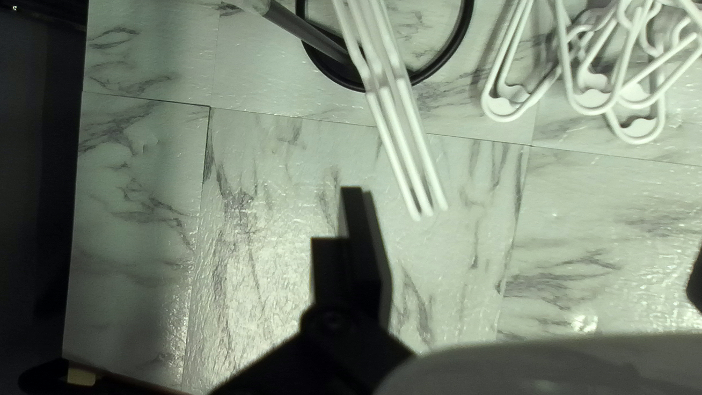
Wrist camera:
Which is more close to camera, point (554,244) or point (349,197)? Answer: Point (349,197)
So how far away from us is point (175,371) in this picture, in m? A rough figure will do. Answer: 0.62m
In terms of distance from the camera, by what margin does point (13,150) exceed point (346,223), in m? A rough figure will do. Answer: 0.55m
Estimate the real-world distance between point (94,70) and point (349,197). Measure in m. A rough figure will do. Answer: 0.57m
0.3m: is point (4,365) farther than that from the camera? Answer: Yes
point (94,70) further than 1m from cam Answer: No
